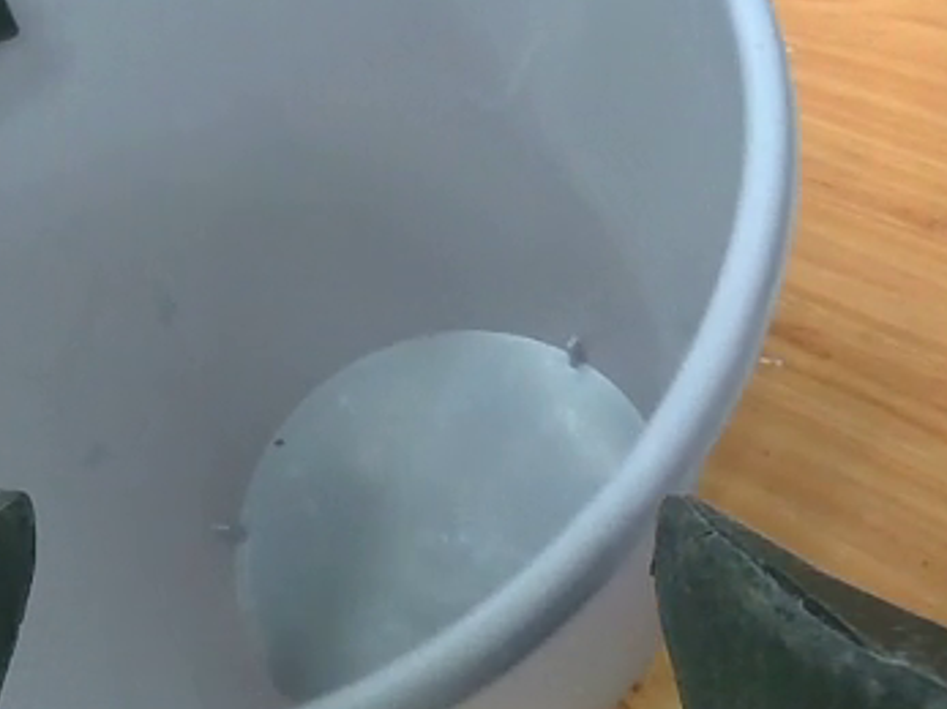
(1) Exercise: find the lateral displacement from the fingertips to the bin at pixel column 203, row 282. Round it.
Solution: left by 6 centimetres
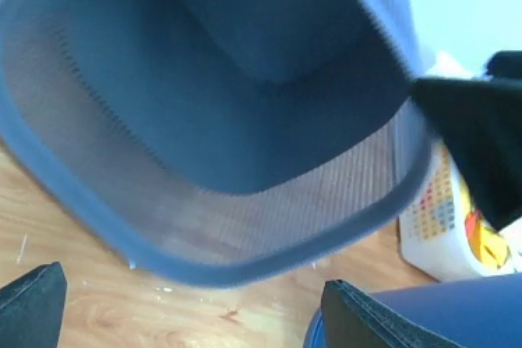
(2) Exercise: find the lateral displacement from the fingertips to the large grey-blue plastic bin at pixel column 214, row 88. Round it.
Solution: right by 1 centimetre
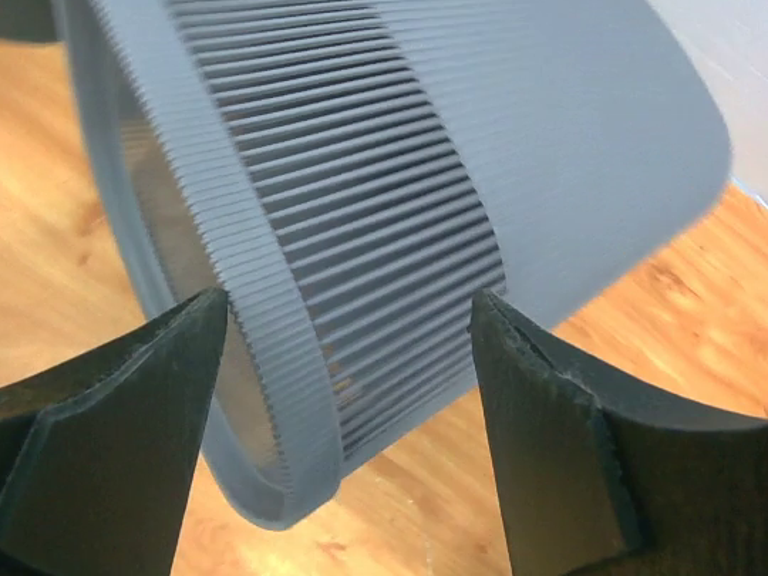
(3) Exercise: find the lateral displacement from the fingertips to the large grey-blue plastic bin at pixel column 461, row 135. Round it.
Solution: right by 4 centimetres
